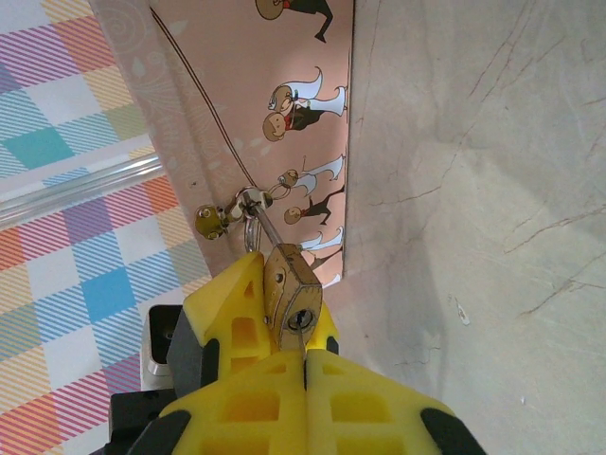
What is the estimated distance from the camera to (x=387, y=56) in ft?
0.43

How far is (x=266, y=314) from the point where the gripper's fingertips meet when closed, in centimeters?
4.1

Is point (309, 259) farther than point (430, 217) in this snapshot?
Yes

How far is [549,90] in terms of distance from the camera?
83mm

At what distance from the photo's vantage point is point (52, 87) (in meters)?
0.60

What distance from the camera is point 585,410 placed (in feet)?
0.36

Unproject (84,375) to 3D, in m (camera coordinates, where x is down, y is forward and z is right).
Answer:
(0.260, 0.654, -0.379)

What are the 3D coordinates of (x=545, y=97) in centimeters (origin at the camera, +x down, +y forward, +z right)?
(-3.0, 8.5, 5.7)

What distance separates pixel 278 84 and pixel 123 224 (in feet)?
2.41

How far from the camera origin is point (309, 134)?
168 mm

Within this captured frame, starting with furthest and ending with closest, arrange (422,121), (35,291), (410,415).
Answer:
(35,291)
(422,121)
(410,415)

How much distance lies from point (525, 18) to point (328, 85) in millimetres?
83

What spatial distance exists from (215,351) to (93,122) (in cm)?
71.0

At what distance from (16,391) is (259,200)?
722mm

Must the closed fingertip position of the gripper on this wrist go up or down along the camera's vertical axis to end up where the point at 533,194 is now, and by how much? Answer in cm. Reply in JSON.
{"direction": "up", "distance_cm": 4.4}

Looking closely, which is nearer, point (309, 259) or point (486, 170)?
point (486, 170)

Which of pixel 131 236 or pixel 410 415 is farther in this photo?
pixel 131 236

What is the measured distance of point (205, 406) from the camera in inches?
2.58

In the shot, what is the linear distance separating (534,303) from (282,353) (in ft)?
0.26

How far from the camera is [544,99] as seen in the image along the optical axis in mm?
85

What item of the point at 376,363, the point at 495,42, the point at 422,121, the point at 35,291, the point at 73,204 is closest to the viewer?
the point at 495,42

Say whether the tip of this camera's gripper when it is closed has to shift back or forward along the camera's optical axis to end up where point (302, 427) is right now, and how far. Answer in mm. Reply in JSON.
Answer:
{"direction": "back", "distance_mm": 33}

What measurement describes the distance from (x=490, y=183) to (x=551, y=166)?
0.02 m

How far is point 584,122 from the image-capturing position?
7.9 centimetres

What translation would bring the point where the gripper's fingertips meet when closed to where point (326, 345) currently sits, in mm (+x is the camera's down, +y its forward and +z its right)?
(10, 52, 9)

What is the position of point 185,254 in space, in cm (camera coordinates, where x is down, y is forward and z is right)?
(5.3, 76.3, -23.3)

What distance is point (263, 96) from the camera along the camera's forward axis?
144 millimetres
